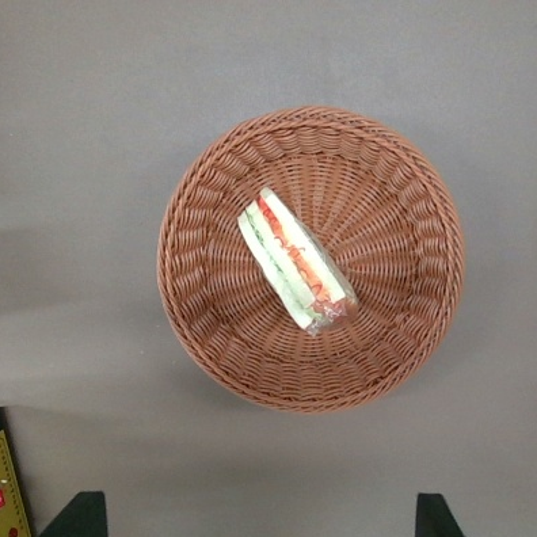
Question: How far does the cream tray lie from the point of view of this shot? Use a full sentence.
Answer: This photo doesn't show any cream tray.

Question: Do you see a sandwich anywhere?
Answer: Yes.

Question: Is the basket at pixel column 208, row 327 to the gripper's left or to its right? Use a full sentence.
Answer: The side of the gripper that the basket at pixel column 208, row 327 is on is the left.

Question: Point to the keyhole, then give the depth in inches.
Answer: I'd need a view that shows the keyhole, and this one doesn't.

